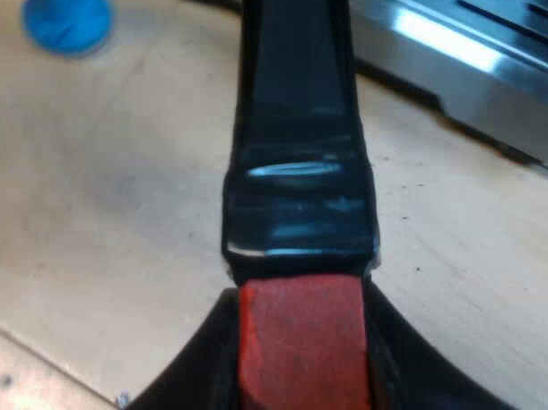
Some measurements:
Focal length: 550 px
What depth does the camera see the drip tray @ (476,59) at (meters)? 0.263 m.
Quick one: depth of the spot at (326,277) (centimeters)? 9.6 cm.
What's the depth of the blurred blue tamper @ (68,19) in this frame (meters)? 0.317 m.
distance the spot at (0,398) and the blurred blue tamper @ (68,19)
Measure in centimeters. 20.5 cm.
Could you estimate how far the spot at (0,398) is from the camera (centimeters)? 26.4 cm.
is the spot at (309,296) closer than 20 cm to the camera Yes.
